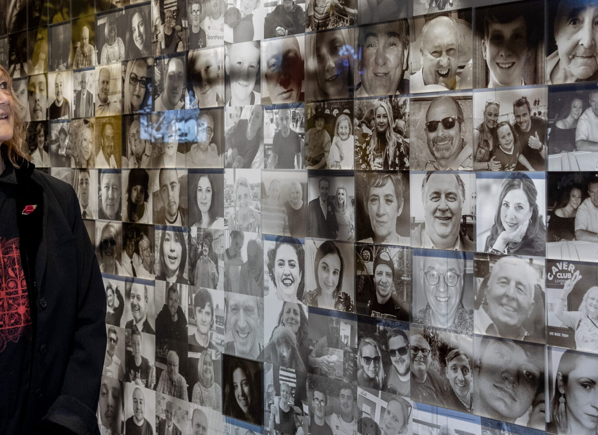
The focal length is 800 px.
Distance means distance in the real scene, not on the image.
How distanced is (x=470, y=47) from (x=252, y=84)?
29.3 inches

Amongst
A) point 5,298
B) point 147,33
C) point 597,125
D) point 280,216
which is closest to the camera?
point 597,125

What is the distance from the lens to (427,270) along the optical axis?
1.82 metres

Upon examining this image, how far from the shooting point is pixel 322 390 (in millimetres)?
2080

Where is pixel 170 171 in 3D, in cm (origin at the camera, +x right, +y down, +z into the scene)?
(-42, -15, 260)

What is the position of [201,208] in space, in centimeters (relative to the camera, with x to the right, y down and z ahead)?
(-30, -3, 248)

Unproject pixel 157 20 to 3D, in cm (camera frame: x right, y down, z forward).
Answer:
(-47, -65, 262)

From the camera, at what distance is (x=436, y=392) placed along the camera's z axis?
180cm

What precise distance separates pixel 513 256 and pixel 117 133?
1.62 meters

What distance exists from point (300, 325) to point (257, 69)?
723 mm

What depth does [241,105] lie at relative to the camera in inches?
90.9

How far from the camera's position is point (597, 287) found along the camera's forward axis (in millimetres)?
1529

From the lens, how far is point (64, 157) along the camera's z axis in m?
3.09

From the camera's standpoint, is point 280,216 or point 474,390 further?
point 280,216

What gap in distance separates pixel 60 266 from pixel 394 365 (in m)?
0.82

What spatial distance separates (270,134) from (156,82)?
60 centimetres

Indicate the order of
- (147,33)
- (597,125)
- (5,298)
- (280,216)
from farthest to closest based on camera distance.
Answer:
(147,33)
(280,216)
(5,298)
(597,125)

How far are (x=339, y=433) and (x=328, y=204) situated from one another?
0.58 meters

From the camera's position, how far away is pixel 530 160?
1.62 metres

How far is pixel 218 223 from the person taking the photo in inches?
95.4

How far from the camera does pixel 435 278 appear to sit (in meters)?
1.80

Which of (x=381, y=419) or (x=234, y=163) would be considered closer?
(x=381, y=419)

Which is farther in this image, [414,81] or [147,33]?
[147,33]
